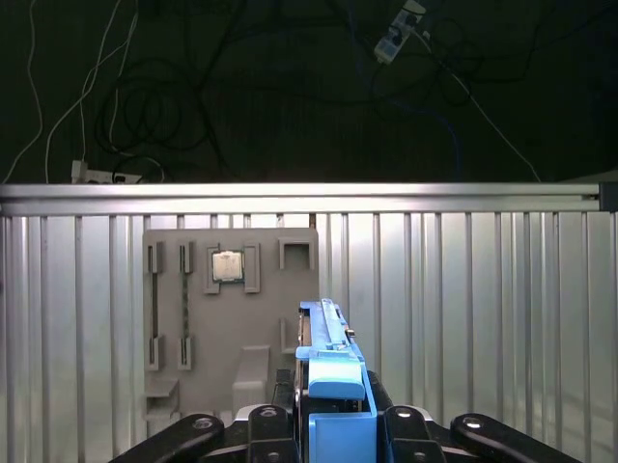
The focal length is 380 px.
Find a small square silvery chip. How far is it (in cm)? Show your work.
Pixel: (228, 262)
Endpoints: (212, 266), (242, 266)
Span in the image = 242 - 212 = 30 px
True span ≈ 3.4 cm
Depth = focal length * true span / span in the image = 380 * 3.4 / 30 = 43.1 cm
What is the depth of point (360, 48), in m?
1.30
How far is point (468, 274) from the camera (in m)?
0.48
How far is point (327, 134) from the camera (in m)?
1.30
